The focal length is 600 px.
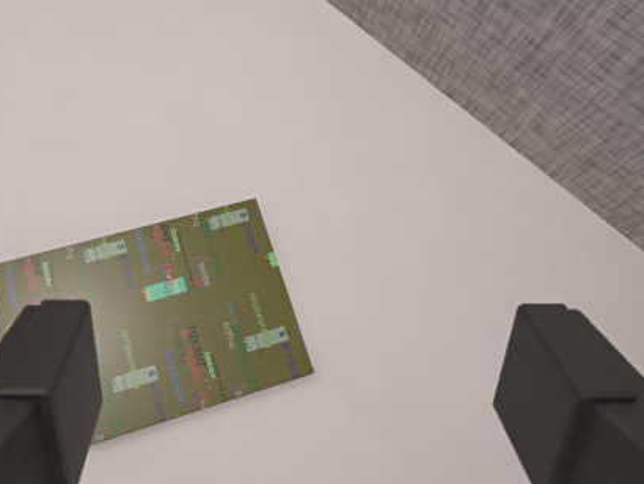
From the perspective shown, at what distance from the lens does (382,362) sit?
42.8 centimetres

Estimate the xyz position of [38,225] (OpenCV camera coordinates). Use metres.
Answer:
(-0.203, -0.011, 0.408)

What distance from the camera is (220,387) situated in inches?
15.36

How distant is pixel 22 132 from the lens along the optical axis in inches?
16.83

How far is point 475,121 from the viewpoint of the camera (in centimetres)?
50.9

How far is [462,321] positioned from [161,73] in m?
0.302

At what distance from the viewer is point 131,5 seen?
1.583ft

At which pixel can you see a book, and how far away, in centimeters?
[170,313], 39.8 centimeters

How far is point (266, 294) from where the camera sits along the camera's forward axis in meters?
0.416

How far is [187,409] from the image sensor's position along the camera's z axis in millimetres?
382

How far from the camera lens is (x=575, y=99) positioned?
2.286ft

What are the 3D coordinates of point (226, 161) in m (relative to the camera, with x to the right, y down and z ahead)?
(-0.074, -0.063, 0.453)
